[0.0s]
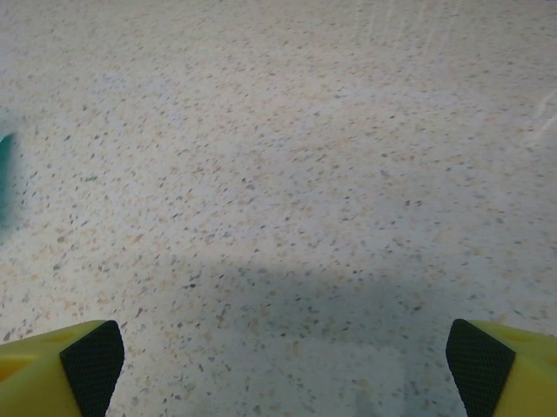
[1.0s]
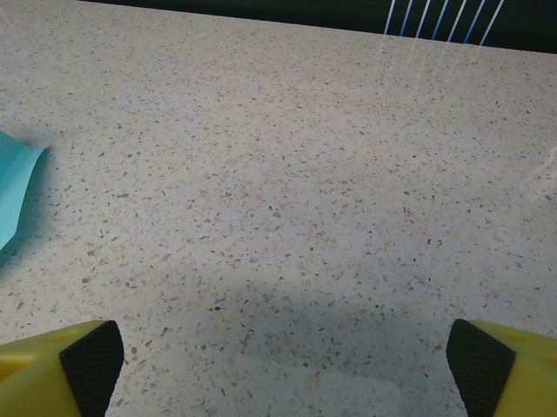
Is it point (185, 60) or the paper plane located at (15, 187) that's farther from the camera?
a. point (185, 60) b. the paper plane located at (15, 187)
a.

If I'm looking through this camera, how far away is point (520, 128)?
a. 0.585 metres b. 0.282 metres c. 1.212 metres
b.

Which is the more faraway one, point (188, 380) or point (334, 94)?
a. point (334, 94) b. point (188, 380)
a.

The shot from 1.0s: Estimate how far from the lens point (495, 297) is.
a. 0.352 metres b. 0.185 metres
b.

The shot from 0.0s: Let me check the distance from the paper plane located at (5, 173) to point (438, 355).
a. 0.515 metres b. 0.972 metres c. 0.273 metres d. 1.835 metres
c.

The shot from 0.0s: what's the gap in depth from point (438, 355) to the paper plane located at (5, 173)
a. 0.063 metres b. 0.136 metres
a.

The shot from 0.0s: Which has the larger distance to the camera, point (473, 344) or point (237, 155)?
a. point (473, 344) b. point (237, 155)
b.

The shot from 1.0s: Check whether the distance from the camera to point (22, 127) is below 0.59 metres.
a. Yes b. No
a.

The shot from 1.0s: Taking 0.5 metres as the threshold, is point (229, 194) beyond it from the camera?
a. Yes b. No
b.

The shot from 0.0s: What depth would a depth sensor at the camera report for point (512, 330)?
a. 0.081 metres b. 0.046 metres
a.

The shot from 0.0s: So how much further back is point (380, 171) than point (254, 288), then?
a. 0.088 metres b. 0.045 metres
b.

